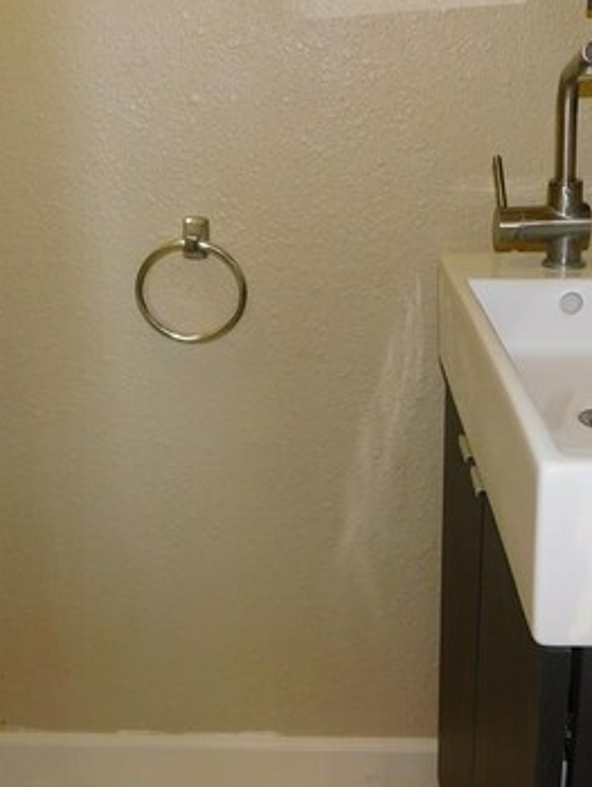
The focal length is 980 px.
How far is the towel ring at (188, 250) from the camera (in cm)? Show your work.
Endpoints: (230, 252), (152, 330)
Actual size ≈ 17.4 cm
Size in the image = √((230 - 152)² + (330 - 252)²) = 110 px
Depth = focal length × actual size / size in the image = 980 × 17.4 / 110 = 155.0 cm
